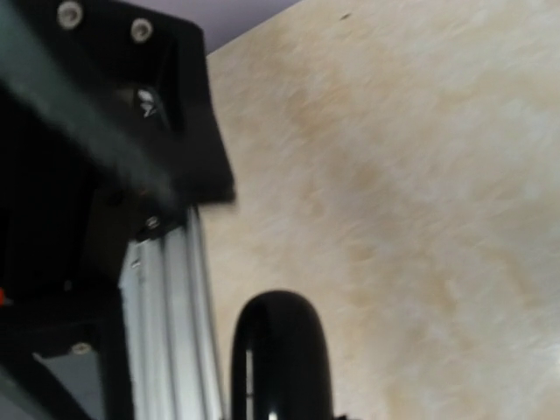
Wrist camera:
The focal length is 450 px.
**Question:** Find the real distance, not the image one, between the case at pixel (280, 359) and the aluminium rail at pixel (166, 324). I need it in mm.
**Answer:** I'd say 333 millimeters.

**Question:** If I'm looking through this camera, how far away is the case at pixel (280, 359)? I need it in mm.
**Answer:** Around 88 millimeters.

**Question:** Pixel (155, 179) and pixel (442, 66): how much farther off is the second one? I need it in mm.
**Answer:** I'd say 315 millimeters.

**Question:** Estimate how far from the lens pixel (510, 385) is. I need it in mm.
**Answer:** It's about 243 millimeters away.

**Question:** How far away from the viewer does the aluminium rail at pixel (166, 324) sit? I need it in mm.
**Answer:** Roughly 397 millimeters from the viewpoint.

